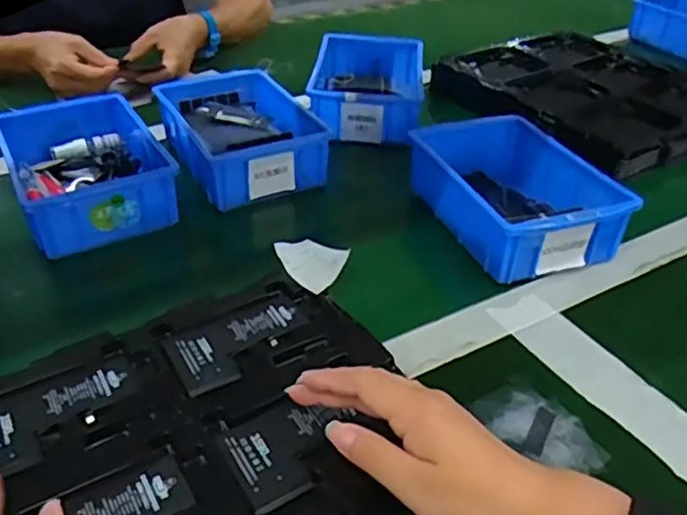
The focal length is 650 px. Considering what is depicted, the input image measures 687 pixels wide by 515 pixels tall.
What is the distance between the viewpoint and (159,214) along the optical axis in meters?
0.600

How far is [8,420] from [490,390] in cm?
31.4

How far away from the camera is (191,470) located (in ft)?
1.232

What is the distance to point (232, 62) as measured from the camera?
126.6cm

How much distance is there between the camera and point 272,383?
430mm

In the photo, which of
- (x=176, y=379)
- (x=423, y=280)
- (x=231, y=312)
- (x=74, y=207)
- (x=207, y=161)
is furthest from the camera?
(x=423, y=280)

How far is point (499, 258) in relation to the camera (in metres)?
0.535

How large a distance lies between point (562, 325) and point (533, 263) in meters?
0.060

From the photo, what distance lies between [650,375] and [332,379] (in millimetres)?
250

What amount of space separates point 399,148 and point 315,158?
13.9cm

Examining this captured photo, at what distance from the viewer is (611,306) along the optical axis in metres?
0.513

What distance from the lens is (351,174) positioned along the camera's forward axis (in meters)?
0.765

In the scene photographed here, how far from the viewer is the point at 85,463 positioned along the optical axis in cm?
37.7

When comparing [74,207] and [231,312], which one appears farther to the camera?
[74,207]

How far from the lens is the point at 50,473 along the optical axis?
1.215 ft

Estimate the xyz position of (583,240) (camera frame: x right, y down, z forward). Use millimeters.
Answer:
(201, -14, 543)

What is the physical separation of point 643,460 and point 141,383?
1.080 feet

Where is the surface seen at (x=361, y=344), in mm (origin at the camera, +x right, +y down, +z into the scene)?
(13, 61, 458)

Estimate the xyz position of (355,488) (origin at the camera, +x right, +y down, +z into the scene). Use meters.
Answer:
(0.007, 0.130, 0.365)

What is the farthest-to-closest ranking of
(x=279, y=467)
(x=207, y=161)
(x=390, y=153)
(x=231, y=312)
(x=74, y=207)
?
(x=390, y=153)
(x=207, y=161)
(x=74, y=207)
(x=231, y=312)
(x=279, y=467)

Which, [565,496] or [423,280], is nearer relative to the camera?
[565,496]

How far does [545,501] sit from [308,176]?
1.392 feet
